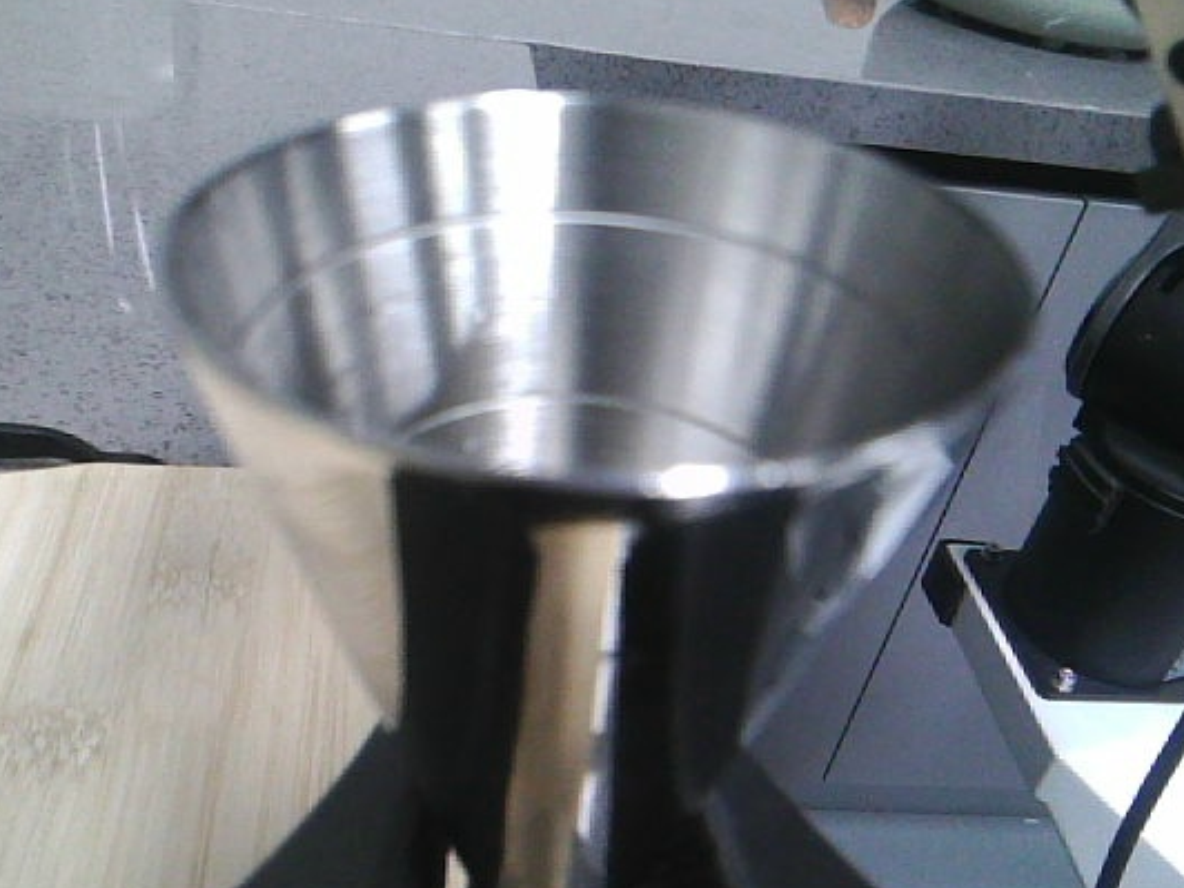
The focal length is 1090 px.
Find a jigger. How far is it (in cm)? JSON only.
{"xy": [586, 381], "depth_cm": 11.9}
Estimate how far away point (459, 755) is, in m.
0.072
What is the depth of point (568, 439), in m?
0.121
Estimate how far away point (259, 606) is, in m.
0.239
